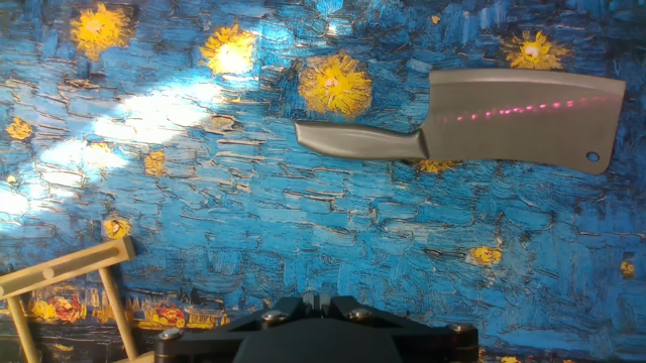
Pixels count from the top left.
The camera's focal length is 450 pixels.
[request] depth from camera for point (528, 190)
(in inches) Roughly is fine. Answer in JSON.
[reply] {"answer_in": 16}
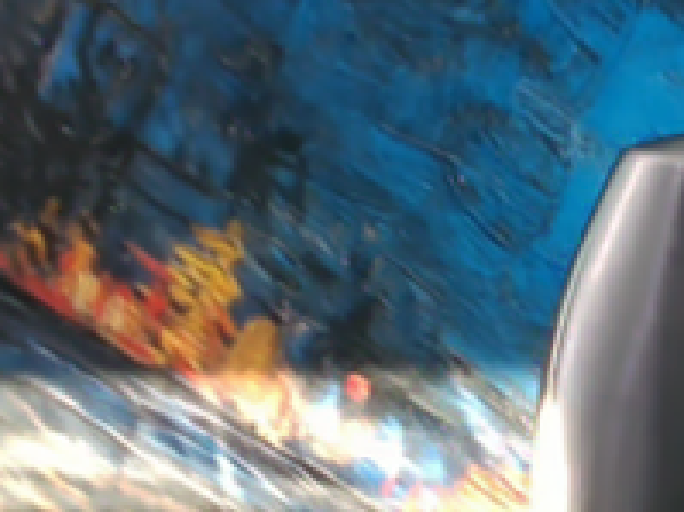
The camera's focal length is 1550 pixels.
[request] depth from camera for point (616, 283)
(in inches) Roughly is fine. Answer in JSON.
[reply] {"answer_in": 6}
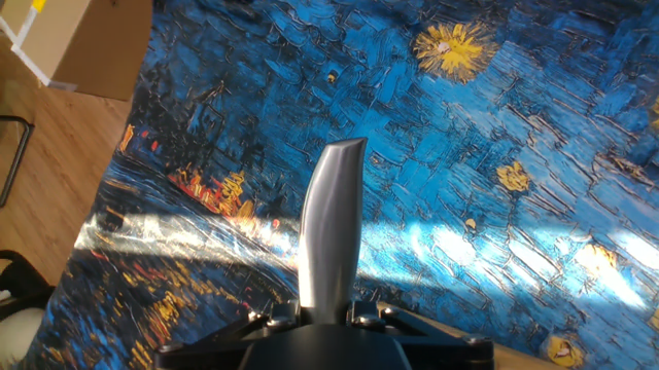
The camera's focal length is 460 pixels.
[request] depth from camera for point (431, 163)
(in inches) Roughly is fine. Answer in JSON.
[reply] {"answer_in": 15}
